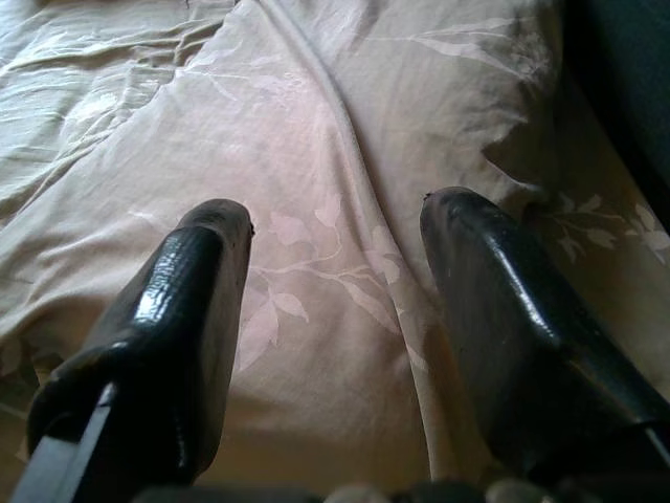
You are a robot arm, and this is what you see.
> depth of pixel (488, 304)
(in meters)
Approximately 0.07 m.
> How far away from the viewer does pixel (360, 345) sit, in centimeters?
About 21 cm.
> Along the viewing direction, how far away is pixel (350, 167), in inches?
11 in.
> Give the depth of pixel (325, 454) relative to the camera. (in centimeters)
It's roughly 19 cm from the lens.
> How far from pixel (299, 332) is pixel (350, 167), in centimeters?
~12 cm
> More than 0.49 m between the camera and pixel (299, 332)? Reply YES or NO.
NO.
